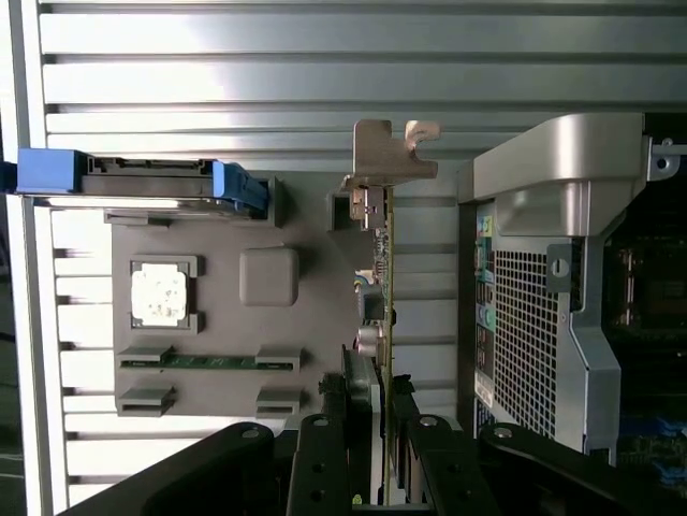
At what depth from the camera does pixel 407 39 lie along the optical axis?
1.154ft

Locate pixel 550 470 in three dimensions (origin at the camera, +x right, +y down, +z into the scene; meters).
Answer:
(0.045, 0.045, 0.090)

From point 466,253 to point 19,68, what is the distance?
0.404m

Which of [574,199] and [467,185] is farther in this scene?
[467,185]

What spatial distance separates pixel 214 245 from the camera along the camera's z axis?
35.3 cm

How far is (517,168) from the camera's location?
233 millimetres

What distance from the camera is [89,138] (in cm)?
35.5

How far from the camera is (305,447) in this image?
9.6 cm

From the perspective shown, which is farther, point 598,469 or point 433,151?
point 433,151

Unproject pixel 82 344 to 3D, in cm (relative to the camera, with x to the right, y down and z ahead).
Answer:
(-22.7, 7.1, 36.4)

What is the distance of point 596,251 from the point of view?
20.9 centimetres

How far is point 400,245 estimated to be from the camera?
1.185 feet

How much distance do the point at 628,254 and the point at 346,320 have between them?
0.783 feet

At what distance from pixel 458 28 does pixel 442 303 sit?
233mm

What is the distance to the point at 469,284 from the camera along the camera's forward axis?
0.345m

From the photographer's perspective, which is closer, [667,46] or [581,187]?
[581,187]

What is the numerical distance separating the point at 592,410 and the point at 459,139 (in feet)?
0.776
